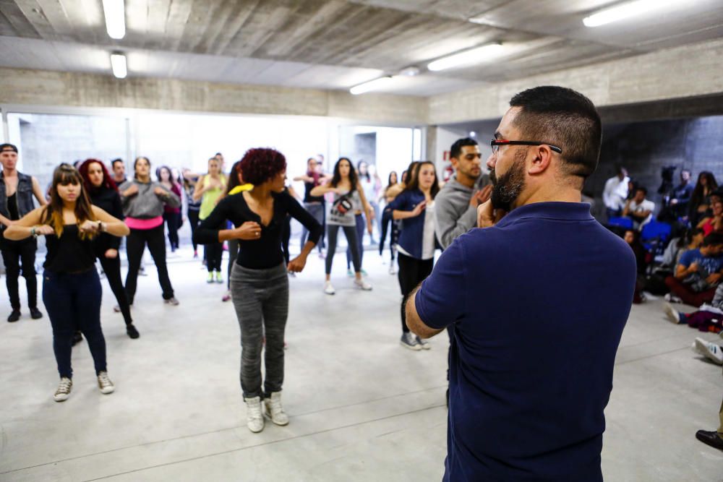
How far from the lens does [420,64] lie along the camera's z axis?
6.98m

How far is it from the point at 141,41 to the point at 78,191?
313 cm

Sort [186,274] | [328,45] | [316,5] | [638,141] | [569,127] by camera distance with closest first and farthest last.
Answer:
[569,127] < [316,5] < [328,45] < [186,274] < [638,141]

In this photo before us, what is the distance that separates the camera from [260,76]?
7945 millimetres

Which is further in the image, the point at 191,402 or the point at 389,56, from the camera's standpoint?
the point at 389,56

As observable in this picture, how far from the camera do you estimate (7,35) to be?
5457 millimetres

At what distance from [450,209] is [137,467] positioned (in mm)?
2455

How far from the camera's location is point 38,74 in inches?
290

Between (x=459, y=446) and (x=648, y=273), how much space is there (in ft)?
25.0

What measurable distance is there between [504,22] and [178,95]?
5709mm

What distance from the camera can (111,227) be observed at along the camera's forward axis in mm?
3551

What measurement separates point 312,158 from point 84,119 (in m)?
6.38

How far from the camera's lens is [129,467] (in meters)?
2.64

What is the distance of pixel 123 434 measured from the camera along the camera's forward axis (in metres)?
2.97

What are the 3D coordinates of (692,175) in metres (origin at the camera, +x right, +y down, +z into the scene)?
(7.81, -1.54, 11.28)

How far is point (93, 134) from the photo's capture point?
35.9 ft

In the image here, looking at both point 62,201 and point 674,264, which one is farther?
point 674,264

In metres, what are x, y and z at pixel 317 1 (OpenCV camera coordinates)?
(-0.39, -2.16, 4.30)

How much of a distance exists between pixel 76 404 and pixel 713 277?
22.2 feet

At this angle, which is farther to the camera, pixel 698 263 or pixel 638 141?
pixel 638 141

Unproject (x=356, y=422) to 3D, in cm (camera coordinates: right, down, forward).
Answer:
(-4, 120, 316)

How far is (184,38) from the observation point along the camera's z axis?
562 cm

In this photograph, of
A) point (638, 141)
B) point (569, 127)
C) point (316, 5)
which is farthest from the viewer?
point (638, 141)
